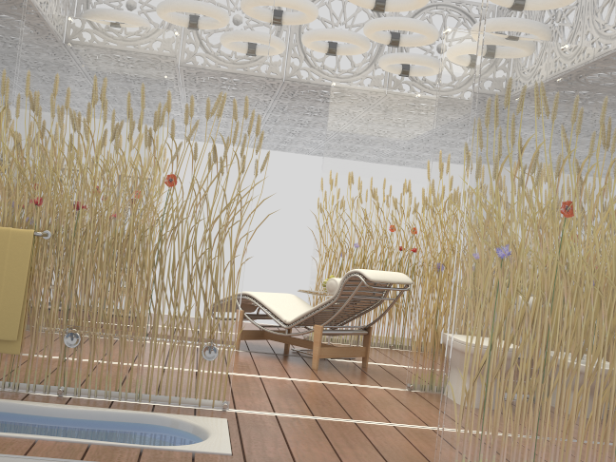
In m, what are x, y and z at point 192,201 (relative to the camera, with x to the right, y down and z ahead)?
(-0.63, -0.16, 4.55)

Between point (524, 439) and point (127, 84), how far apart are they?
2686mm

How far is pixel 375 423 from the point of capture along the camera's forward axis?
4.70m

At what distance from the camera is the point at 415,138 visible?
8.55 m

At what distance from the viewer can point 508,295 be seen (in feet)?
11.4

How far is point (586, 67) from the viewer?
352 centimetres

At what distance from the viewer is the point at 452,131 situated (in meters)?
6.03

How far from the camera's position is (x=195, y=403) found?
455 centimetres

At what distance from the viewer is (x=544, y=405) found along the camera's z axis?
3.49m

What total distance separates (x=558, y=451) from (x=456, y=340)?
63 cm

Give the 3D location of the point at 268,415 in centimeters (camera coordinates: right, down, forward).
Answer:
(-21, 100, 459)

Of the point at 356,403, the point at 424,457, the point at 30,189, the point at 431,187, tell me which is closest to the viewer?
the point at 424,457

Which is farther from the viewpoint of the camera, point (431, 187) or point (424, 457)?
point (431, 187)

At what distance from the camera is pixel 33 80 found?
14.6 ft

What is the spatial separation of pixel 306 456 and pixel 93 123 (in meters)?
2.07

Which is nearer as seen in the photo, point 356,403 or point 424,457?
point 424,457

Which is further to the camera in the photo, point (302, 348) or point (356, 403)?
point (302, 348)

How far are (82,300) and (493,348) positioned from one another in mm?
2210

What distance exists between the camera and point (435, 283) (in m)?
6.00

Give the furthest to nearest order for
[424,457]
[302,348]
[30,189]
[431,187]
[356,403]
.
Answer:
[302,348]
[431,187]
[356,403]
[30,189]
[424,457]

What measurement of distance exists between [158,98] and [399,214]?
14.4 ft

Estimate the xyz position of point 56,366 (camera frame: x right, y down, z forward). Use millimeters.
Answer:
(-1332, 717, 4462)

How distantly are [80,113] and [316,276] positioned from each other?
4284mm
